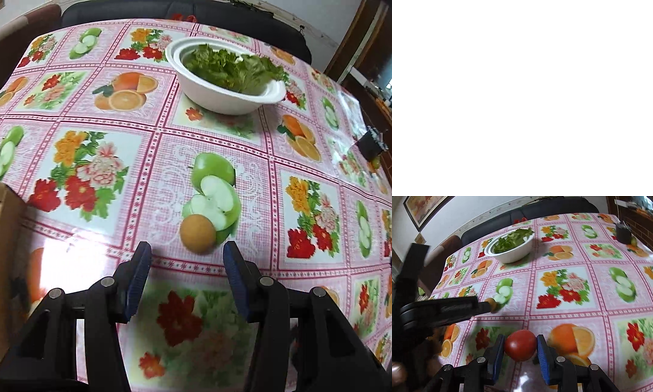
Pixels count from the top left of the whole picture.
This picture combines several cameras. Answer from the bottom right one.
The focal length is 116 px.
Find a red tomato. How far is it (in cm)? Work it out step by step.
Location: (520, 344)
Endpoints: (509, 357), (533, 333)
Apparent size = √((533 − 509)² + (357 − 333)²) = 34 px
Actual size ≈ 3.4 cm
Distance = focal length × actual size / apparent size = 116 × 3.4 / 34 = 11.6 cm
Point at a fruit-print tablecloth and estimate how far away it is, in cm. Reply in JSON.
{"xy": [573, 310], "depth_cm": 16.1}
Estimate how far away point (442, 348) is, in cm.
21.2
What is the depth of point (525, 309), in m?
0.20
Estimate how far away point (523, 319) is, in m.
0.19
